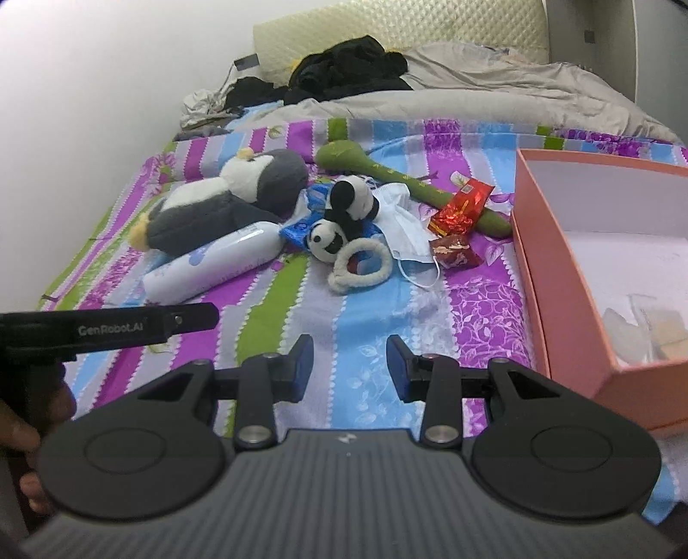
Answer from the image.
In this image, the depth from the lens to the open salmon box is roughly 0.19 m.
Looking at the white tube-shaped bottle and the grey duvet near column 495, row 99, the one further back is the grey duvet.
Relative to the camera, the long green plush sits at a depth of 0.53 m.
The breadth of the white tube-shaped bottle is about 0.06 m.
